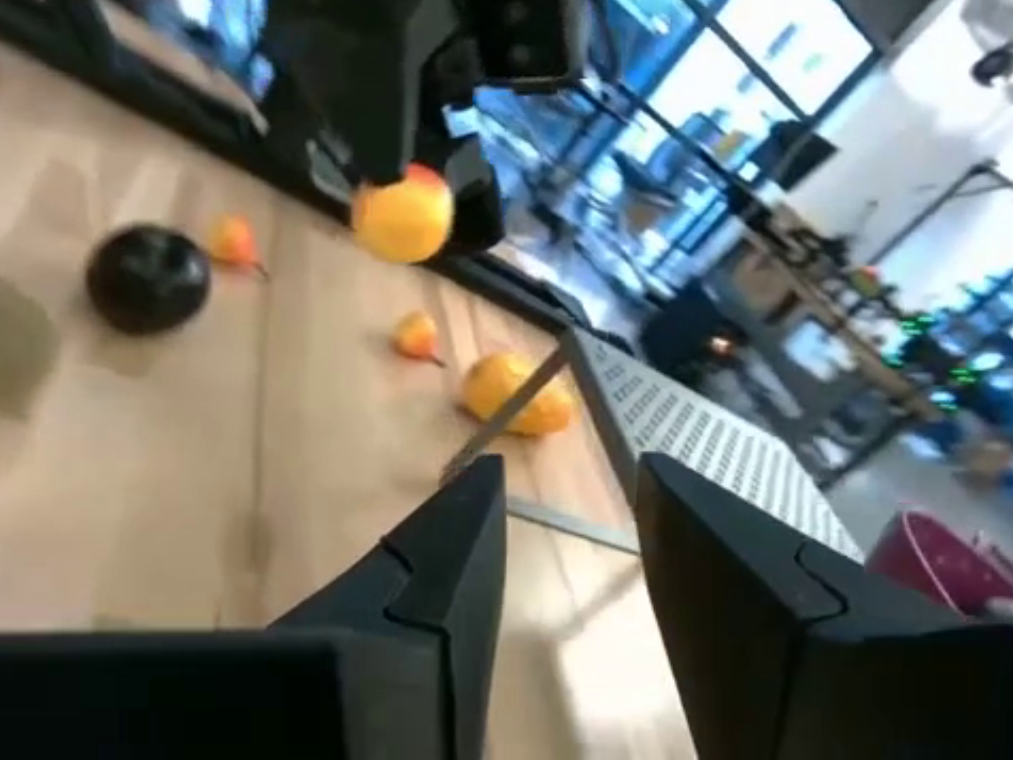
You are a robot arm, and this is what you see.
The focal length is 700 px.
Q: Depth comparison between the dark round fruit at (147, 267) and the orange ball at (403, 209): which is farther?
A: The dark round fruit, I'd say.
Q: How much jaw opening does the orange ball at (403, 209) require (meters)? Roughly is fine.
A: About 0.03 m across.
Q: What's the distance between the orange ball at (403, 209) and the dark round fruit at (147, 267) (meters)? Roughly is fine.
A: roughly 0.20 m
